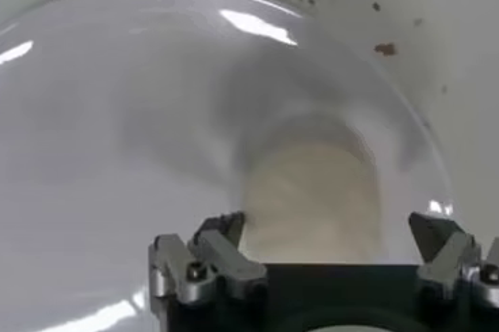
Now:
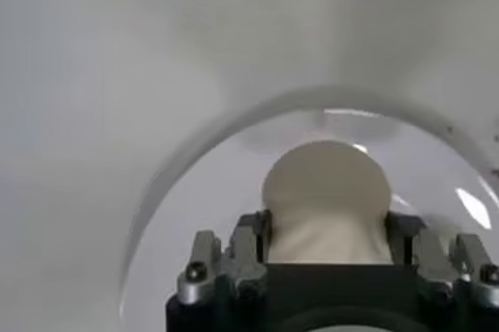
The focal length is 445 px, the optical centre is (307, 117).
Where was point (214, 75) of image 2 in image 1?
out of view
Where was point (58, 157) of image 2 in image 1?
out of view
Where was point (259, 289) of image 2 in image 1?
on the gripper
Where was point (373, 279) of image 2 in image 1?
on the gripper
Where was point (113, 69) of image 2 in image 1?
out of view
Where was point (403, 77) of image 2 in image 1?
out of view
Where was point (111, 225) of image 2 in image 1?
out of view
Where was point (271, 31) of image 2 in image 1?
out of view
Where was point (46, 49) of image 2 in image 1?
out of view
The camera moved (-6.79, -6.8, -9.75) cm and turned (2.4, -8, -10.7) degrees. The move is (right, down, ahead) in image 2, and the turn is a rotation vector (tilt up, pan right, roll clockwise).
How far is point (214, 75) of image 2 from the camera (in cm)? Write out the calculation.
In image 1: out of view, so can't triangulate
Depth ≈ 37.5 cm
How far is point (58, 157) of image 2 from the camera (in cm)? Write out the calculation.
In image 1: out of view, so can't triangulate
Depth ≈ 35.4 cm
